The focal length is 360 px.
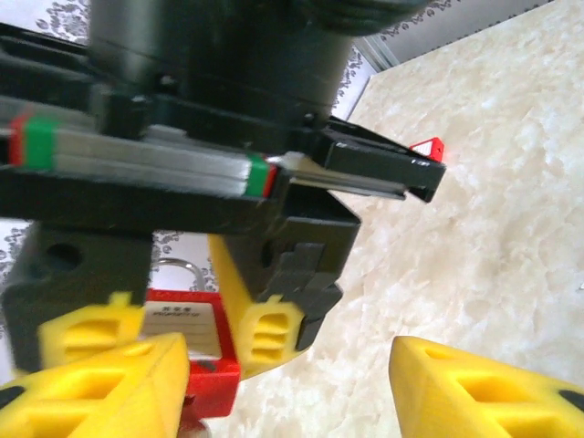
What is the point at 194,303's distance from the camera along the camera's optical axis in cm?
13.6

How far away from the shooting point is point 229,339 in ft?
0.404

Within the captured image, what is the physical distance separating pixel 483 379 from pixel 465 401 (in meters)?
0.014

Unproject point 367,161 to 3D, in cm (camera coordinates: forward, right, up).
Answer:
(7.4, 1.7, 1.2)

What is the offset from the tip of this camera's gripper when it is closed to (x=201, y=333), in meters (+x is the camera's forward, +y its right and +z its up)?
(0.029, -0.030, -0.004)

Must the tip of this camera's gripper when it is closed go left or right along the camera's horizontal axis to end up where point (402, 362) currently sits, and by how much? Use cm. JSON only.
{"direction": "right", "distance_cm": 2.7}

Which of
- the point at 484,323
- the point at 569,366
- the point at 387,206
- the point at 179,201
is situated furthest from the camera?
the point at 387,206

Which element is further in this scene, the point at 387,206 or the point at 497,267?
the point at 387,206

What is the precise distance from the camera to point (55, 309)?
69 millimetres

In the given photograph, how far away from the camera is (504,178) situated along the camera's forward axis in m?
0.408

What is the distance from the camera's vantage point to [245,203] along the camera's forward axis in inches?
2.60

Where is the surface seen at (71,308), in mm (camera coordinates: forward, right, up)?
(70, -42, -17)

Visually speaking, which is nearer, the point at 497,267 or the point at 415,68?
the point at 497,267

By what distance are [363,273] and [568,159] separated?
10.20 inches

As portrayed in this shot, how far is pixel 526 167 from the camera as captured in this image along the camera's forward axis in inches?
15.52

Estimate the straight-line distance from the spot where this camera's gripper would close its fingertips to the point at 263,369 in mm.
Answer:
33

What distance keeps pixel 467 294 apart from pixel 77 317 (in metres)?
0.372

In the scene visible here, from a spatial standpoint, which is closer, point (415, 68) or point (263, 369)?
point (263, 369)

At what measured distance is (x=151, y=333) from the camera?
0.391 ft

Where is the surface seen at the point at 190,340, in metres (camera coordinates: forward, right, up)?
(0.119, -0.032, -0.039)

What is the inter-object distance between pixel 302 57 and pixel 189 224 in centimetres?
3.6

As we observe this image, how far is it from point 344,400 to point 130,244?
1.300 feet

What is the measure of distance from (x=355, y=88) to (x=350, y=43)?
31.16 inches

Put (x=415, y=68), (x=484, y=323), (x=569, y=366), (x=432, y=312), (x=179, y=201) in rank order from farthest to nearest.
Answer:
(x=415, y=68), (x=432, y=312), (x=484, y=323), (x=569, y=366), (x=179, y=201)

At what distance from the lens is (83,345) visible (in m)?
0.081

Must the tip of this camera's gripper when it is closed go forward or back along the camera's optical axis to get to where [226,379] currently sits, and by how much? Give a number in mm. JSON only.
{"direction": "forward", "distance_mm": 18}

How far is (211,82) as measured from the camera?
6.0 cm
